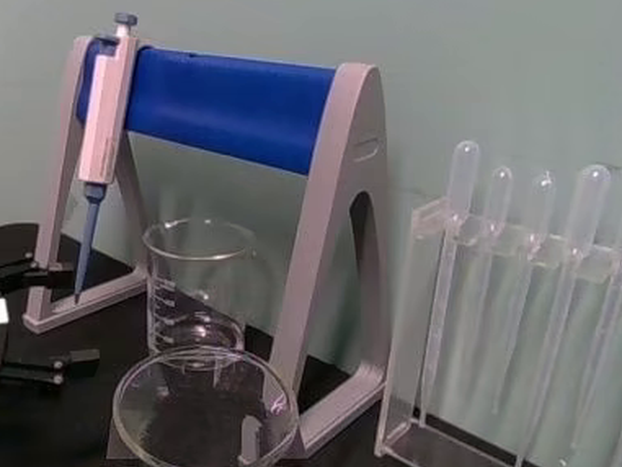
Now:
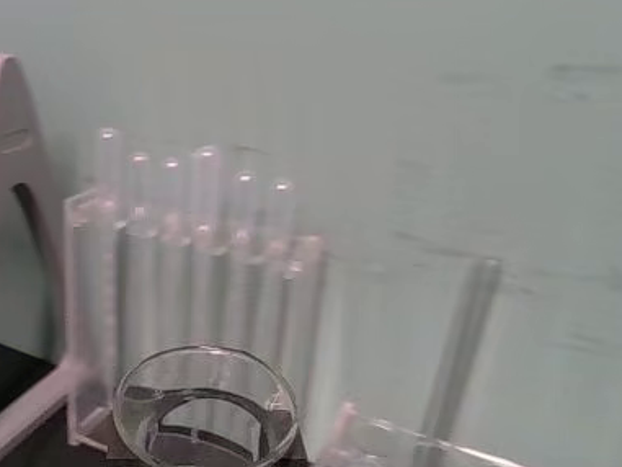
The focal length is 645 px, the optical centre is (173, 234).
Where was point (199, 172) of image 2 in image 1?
[583, 193]
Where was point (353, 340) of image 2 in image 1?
out of view
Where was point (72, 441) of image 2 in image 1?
[377, 452]
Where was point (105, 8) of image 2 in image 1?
[461, 18]
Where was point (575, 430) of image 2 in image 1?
out of view
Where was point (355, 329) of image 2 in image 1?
out of view
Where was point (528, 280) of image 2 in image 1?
out of view
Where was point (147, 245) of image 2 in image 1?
[482, 264]
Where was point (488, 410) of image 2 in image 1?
out of view
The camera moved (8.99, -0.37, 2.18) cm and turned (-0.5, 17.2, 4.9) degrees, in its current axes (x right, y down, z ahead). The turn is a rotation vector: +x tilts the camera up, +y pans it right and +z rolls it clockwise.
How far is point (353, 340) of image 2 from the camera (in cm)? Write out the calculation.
Match in image 1: out of view, so can't triangulate
Depth by eye ≈ 41.7 cm
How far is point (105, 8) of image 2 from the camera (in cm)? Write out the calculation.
Match in image 1: (461, 18)
Lens distortion: small
Without the rotation = (461, 18) rotated by (0.5, -17.2, -4.9) degrees = (234, 14)
Shift in x = 234 − 105 = 129 px
Pixels from centre = 234 − 173 = 61 px
Depth = (focal length × move right − pixels from centre × move ahead) ÷ shift = (645 × 8.99 − 61 × 2.18) ÷ 129 = (5798.55 − 132.98) ÷ 129 = 5665.57 ÷ 129 = 43.9 cm
